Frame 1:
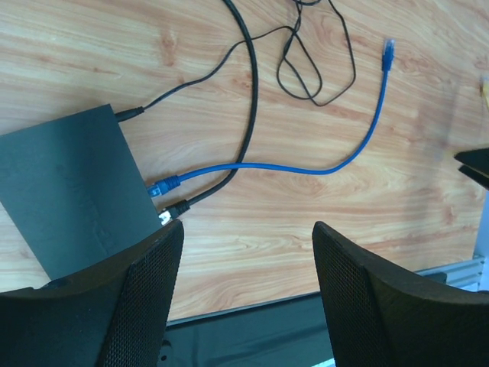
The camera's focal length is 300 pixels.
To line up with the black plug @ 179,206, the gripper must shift left.
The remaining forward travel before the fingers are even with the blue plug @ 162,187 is 102 mm.
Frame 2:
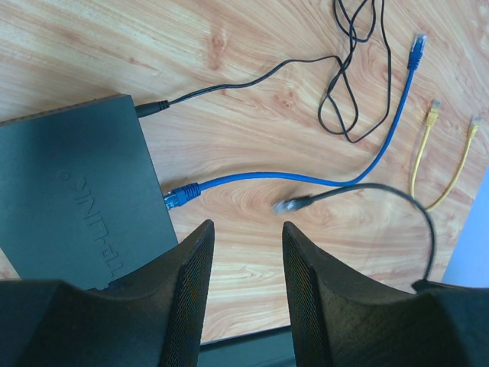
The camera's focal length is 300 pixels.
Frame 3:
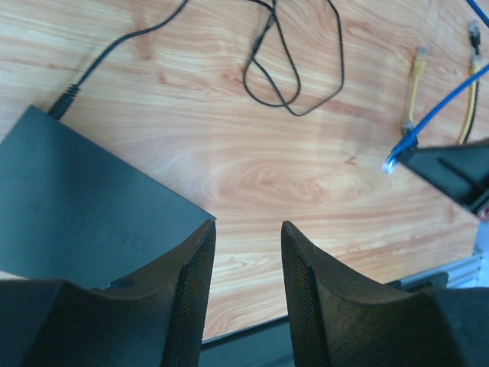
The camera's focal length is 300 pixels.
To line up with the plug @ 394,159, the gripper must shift right.
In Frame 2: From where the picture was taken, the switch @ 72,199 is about 186 mm away.
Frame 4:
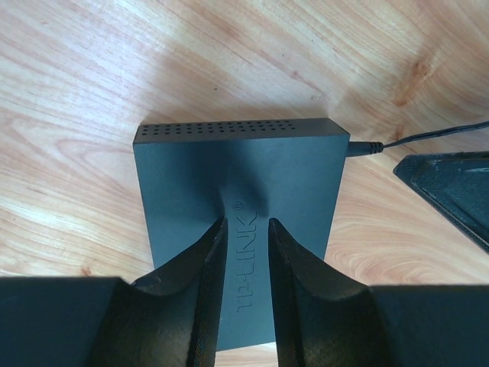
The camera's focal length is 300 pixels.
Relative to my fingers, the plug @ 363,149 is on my right.
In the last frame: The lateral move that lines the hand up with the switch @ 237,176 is 4 mm to the left.
